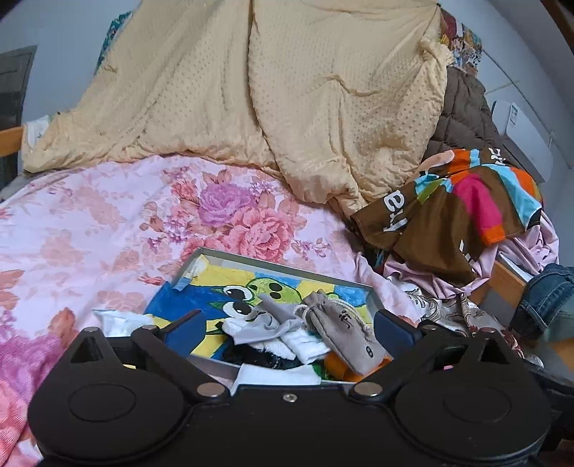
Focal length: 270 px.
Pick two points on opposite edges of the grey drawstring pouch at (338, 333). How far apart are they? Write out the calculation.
Actual span ~ 5.3 cm
Edge pixels: (327, 345), (356, 316)
Span in the image = sqrt((356 - 327)**2 + (345 - 316)**2) = 41 px
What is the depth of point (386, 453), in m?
0.04
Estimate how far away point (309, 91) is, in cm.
80.7
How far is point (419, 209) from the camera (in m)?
0.57
